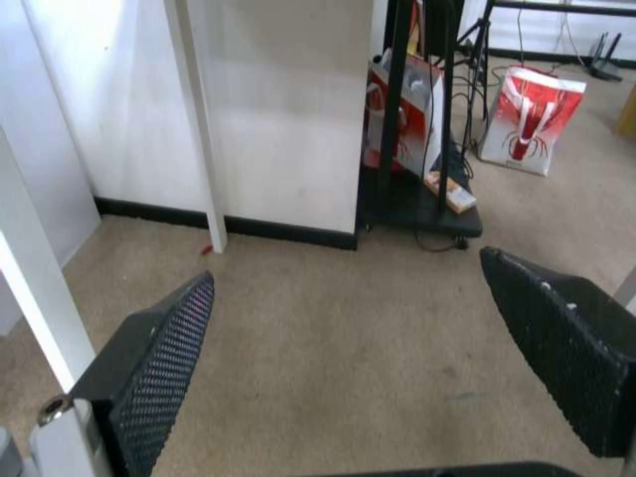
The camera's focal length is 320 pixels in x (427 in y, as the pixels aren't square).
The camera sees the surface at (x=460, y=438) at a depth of 69.5 centimeters.
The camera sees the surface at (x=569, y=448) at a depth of 69.0 centimeters.
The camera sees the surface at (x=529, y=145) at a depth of 136.8 centimeters.
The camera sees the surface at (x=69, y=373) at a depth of 50.9 centimeters.
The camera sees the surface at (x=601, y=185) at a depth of 141.4 centimeters.
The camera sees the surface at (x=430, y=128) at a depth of 99.2 centimeters.
